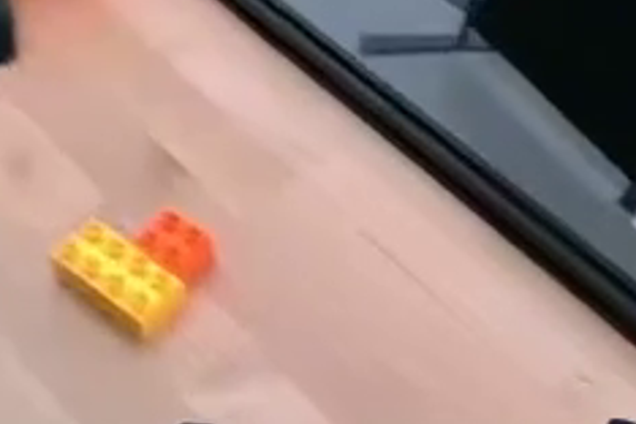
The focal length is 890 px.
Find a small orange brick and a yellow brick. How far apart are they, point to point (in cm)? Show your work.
Small orange brick: pixel (178, 240), depth ≈ 46.4 cm
Yellow brick: pixel (120, 275), depth ≈ 44.7 cm
Offset in the image plane ≈ 3.2 cm
Depth offset = 46.4 - 44.7 = 1.7 cm
Straight-line distance = √(offset in the image plane² + depth offset²) = √(3.2² + 1.7²) = 3.6 cm
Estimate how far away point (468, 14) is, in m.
1.896
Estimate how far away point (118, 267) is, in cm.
45.1
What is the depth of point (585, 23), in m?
1.612
